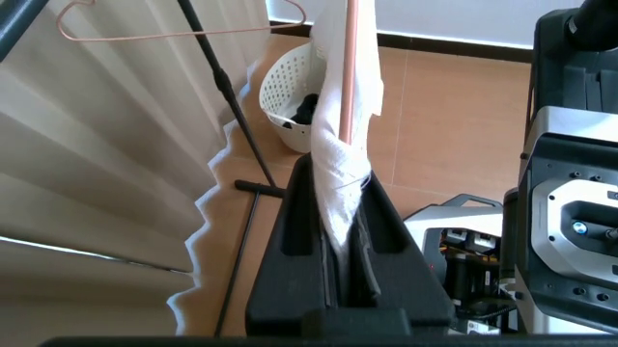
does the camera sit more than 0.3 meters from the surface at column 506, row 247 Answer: yes
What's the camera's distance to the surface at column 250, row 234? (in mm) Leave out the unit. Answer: 1415
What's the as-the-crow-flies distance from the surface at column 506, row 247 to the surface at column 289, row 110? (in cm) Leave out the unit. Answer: 127.2
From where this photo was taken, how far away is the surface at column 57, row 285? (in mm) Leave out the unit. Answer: 749
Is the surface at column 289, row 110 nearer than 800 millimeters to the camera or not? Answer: no
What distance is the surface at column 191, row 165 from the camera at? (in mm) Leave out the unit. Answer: 1251
